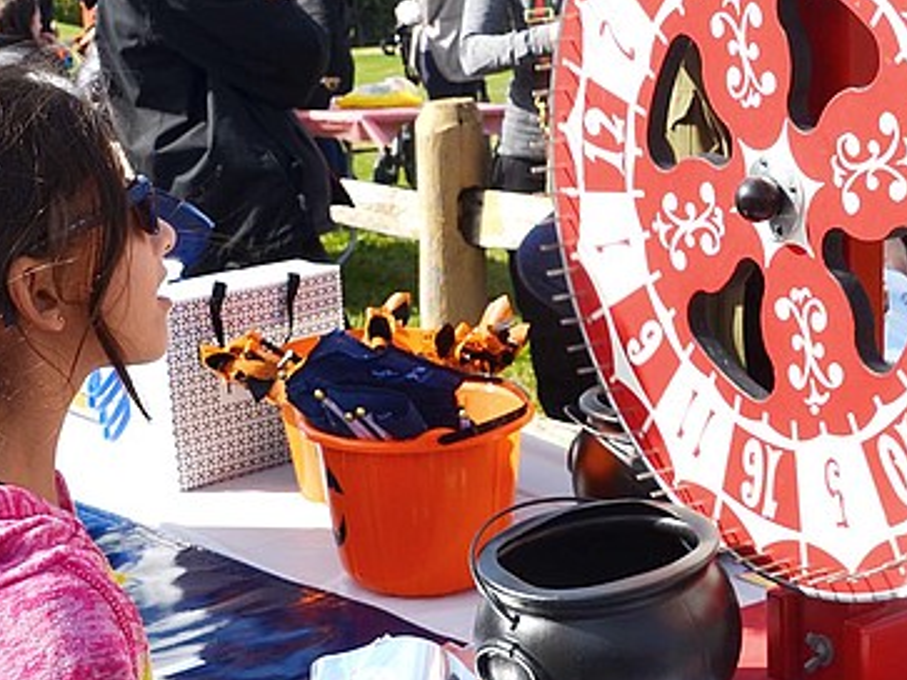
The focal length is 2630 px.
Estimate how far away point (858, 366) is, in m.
1.912
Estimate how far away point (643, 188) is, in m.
2.087
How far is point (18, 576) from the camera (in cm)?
167.2
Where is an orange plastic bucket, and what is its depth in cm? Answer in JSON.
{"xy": [418, 493], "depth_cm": 230.5}
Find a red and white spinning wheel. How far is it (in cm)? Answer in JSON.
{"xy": [823, 166], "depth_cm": 191.3}
